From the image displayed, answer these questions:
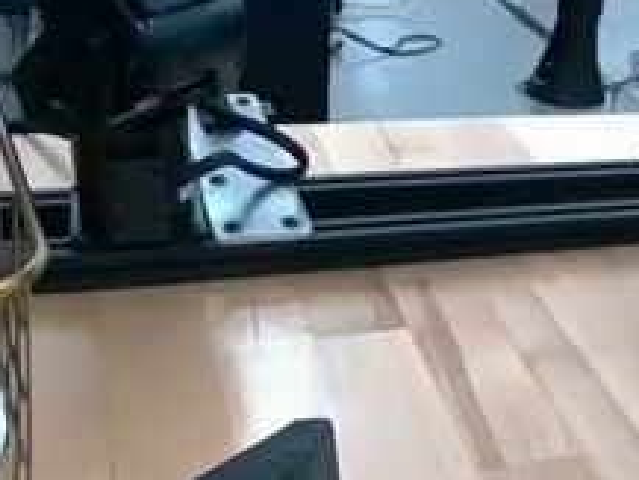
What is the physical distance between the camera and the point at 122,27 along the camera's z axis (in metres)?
0.444

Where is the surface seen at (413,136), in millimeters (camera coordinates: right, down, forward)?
(69, -73, 691)

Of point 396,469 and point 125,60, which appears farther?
point 125,60

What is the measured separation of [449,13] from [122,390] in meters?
3.454

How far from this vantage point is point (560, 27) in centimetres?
299.7

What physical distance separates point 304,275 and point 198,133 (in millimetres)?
111

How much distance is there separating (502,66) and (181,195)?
287.9cm

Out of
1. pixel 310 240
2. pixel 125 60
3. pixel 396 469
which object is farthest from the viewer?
pixel 310 240

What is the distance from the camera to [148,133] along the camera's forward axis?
49.2 centimetres

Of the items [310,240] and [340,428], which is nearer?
[340,428]

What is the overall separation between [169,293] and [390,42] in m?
2.982

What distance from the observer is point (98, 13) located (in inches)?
17.60

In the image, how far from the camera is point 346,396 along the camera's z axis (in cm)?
43.6

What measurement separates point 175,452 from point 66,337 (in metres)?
0.099

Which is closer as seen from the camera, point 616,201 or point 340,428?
point 340,428

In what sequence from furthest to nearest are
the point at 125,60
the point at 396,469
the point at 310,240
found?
the point at 310,240 → the point at 125,60 → the point at 396,469

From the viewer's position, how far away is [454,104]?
2956mm

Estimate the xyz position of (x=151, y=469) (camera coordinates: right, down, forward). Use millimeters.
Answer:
(-65, 92, 397)

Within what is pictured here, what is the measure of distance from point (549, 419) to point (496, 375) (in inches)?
1.50

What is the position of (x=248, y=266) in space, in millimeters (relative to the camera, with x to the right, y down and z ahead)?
(-35, 14, 519)

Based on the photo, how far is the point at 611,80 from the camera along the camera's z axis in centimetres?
325.5

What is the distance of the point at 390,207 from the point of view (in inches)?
23.10

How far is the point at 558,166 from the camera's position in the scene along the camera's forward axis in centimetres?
61.3
